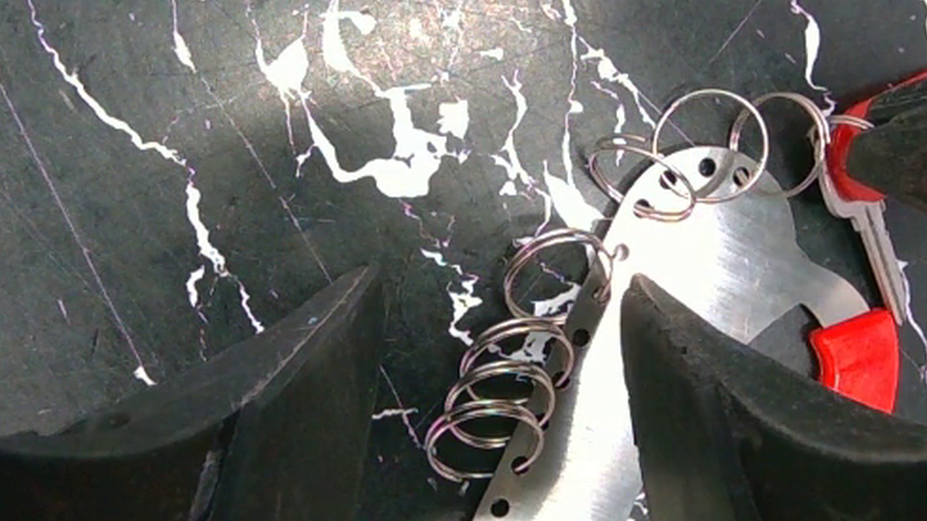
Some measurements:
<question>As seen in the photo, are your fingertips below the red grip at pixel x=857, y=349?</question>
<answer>no</answer>
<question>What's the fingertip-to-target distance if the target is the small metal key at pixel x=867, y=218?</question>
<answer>9.0 centimetres</answer>
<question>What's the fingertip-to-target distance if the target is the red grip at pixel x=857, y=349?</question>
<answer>8.7 centimetres</answer>
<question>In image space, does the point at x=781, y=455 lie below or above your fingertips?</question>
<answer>below</answer>
